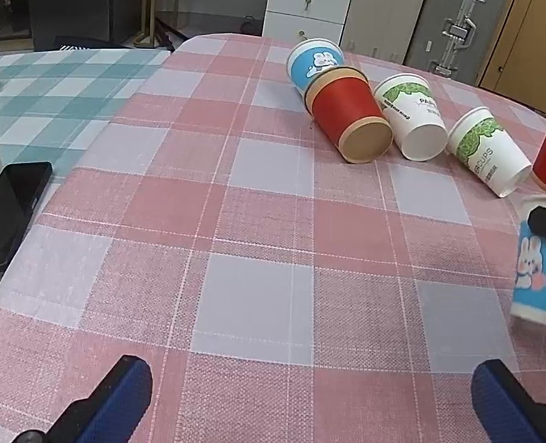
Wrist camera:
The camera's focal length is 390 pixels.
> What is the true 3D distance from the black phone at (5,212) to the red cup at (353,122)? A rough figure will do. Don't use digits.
three hundred ninety-five millimetres
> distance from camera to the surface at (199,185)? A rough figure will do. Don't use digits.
three hundred twenty millimetres
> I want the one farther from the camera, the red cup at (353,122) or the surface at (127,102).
the surface at (127,102)
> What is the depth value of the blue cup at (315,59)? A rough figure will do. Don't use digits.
four hundred sixteen millimetres
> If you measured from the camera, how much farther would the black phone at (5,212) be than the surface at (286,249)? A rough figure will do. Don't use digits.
ninety millimetres
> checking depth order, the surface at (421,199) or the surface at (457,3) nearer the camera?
the surface at (421,199)
